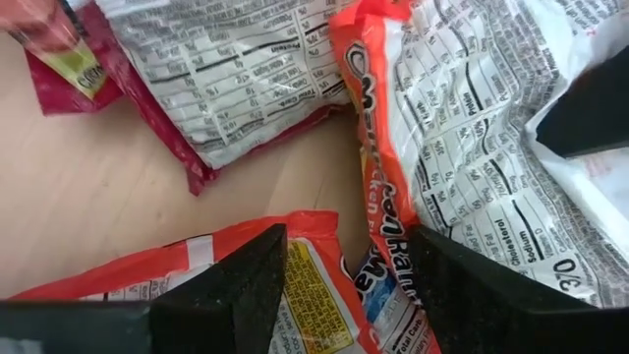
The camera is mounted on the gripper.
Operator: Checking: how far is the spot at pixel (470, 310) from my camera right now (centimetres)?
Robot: 7.0 cm
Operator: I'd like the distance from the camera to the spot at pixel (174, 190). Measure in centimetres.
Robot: 11.6 cm
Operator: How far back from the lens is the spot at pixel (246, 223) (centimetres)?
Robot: 11.6 cm
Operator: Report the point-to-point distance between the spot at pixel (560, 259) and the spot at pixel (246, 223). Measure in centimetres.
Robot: 10.5 cm
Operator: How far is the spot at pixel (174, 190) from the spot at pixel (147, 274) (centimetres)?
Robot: 3.1 cm
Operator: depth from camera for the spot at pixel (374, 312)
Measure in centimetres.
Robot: 11.2 cm
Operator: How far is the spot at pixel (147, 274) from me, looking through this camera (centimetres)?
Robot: 10.1 cm
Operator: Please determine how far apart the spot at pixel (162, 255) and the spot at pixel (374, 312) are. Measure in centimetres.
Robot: 7.5 cm
